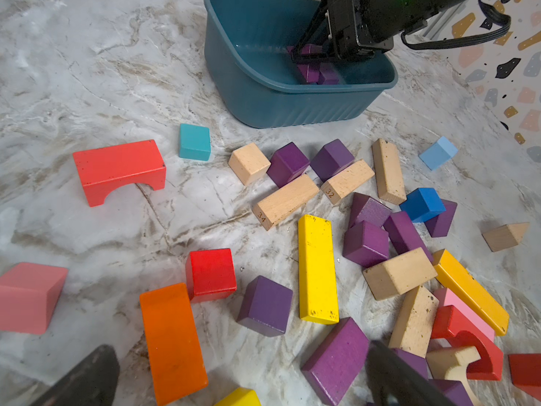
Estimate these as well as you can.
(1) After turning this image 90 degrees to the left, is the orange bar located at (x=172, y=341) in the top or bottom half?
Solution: Bottom
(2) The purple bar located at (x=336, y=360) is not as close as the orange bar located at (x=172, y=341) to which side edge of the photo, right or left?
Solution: Left
